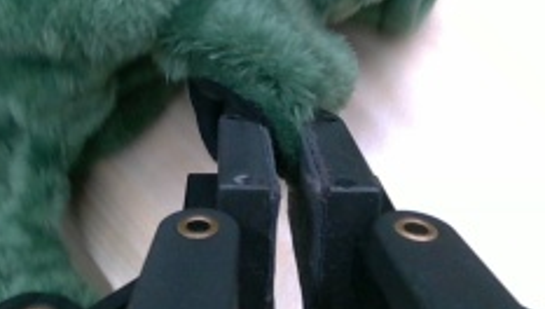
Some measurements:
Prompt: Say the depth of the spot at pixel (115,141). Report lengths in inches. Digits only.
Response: 7.2

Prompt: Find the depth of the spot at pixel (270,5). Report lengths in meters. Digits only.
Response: 0.108

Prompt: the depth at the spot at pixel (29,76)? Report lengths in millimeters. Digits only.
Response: 116

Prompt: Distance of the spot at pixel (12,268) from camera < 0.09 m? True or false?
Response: false

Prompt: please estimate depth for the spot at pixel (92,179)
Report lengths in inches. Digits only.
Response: 7.1

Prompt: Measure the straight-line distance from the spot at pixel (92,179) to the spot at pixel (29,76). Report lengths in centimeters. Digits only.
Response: 7.0

